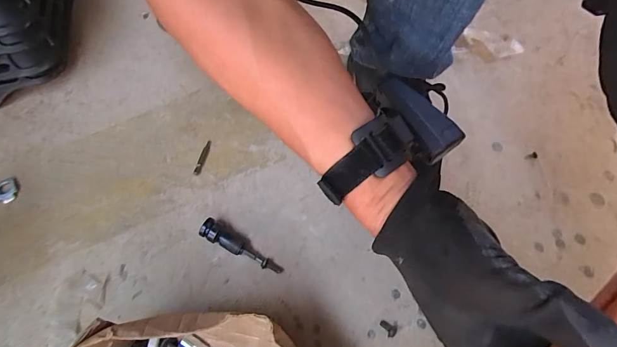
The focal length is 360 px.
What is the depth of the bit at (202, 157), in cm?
44.6
